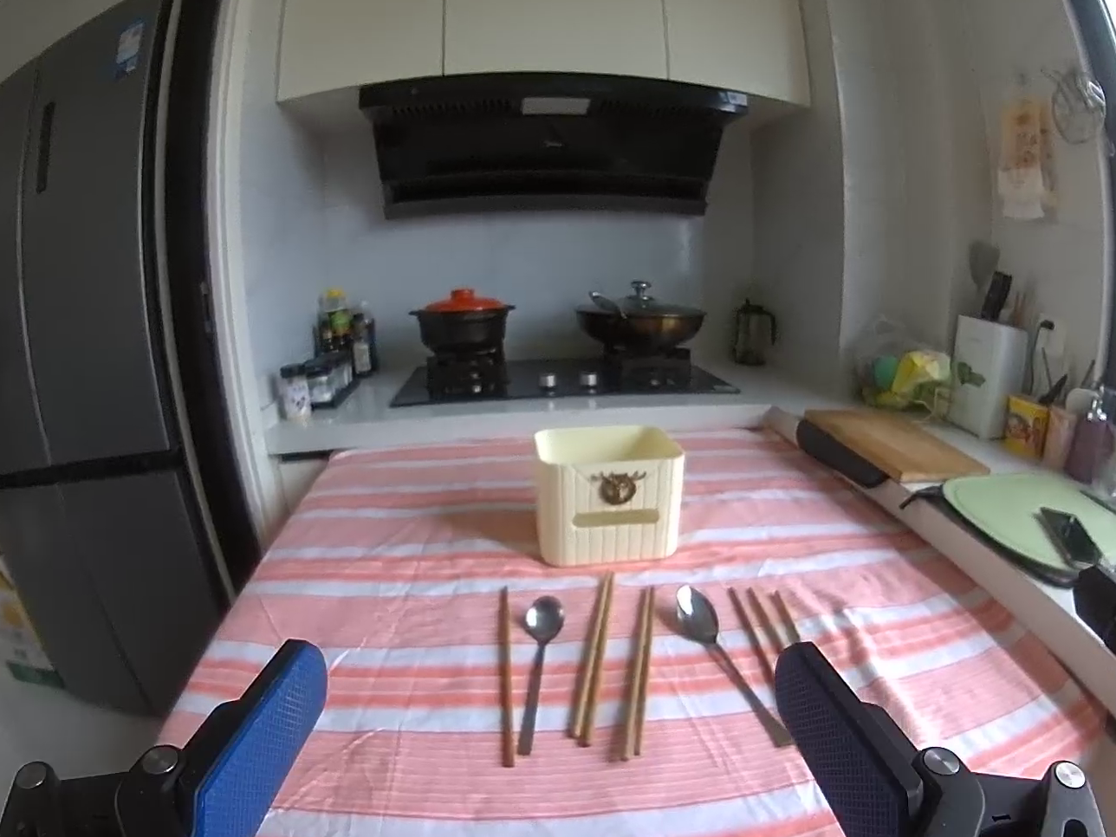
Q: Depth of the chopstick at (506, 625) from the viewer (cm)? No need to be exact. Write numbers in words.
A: fifty centimetres
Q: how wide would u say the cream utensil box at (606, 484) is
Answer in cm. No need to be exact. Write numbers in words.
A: sixteen centimetres
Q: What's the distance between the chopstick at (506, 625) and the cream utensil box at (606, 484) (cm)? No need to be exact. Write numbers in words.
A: eighteen centimetres
